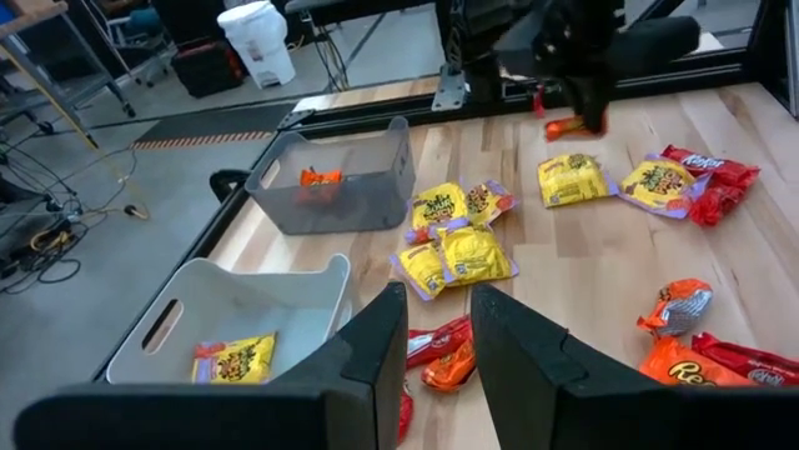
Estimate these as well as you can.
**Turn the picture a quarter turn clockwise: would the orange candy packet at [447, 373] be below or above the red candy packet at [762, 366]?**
Above

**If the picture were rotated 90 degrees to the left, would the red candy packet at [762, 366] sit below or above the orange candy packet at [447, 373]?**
Above

